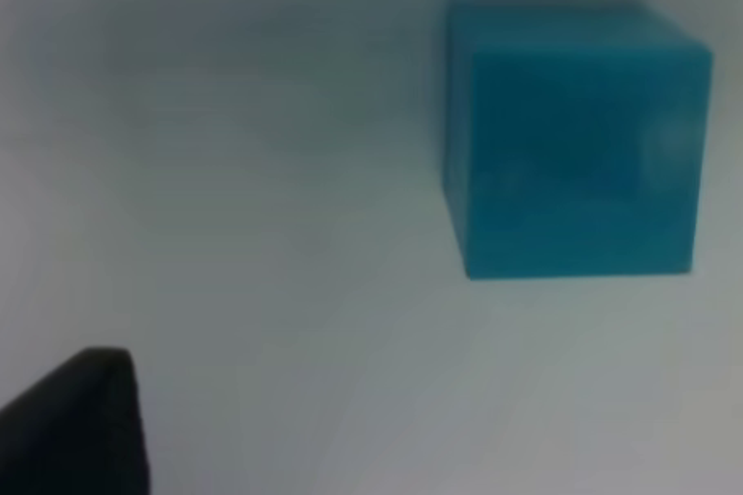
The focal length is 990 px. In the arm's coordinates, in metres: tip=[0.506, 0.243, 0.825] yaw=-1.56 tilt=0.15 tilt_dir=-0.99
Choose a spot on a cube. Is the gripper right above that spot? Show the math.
Cube: pixel (578, 139)
Going straight down, the gripper lands at: (466, 239)
Gap right in the picture ≈ 0.018 m
Gap up in the picture ≈ 0.016 m
Picture right, in the arm's axes = (cos(yaw), sin(yaw)) = (cos(-1.56), sin(-1.56)) = (0.011, -1.000)
Picture up, in the arm's axes = (-sin(yaw), cos(yaw)) = (1.000, 0.011)
Move = gap right × picture right + gap up × picture up = 0.018 × (0.011, -1.000) + 0.016 × (1.000, 0.011) = (0.016, -0.018) m
New position = tip + move = (0.506, 0.243) + (0.016, -0.018) = (0.522, 0.225) m
Length of the move = √(0.016² + (-0.018)²) = 0.024 m
Lined up (within 0.02 m)? 0.024 ≥ 0.02, so no
